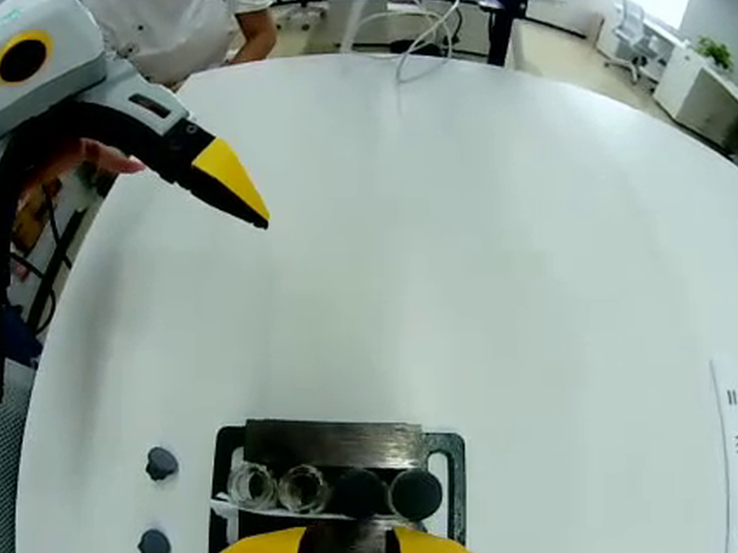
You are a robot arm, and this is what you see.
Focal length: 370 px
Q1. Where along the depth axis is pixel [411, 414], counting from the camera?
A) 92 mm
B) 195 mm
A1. B) 195 mm

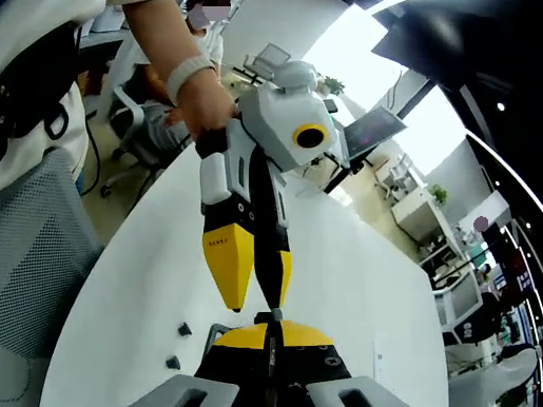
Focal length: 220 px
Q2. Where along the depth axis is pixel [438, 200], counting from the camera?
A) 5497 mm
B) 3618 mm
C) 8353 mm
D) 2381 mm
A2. B) 3618 mm

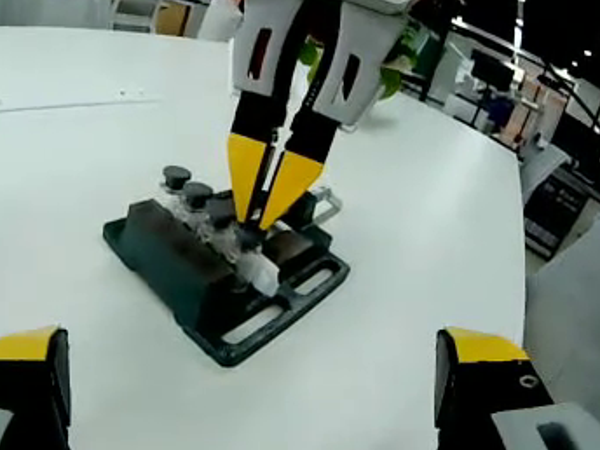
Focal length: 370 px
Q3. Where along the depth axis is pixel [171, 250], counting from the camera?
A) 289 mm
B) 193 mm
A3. B) 193 mm

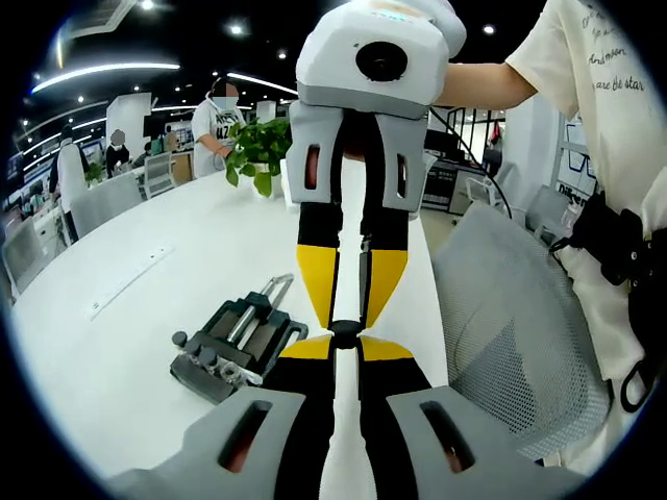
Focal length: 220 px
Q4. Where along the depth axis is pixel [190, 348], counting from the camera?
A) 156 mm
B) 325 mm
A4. A) 156 mm

